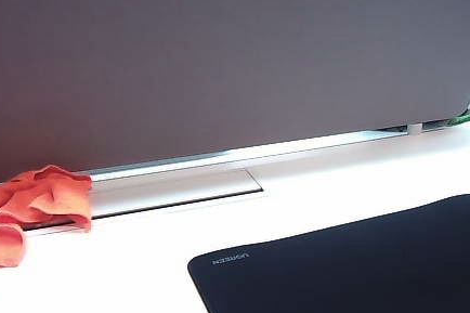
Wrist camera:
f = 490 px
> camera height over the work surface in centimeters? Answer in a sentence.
The lens's height over the work surface is 24.5 cm.
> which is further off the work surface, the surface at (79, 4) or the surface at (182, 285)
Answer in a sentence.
Of the surface at (79, 4) and the surface at (182, 285), the surface at (79, 4) is higher.
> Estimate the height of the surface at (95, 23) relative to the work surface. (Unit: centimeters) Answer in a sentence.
Measured up from the work surface, the surface at (95, 23) is at 21.0 cm.
